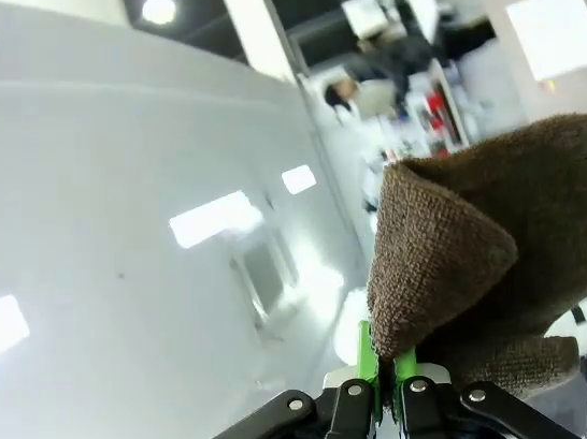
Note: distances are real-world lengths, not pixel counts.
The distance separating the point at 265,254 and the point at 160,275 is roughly 128 centimetres.
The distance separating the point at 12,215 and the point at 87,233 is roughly 42 centimetres.
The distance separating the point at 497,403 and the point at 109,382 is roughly 183 centimetres.
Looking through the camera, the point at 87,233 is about 172 centimetres away.
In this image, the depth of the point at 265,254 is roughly 327 centimetres.
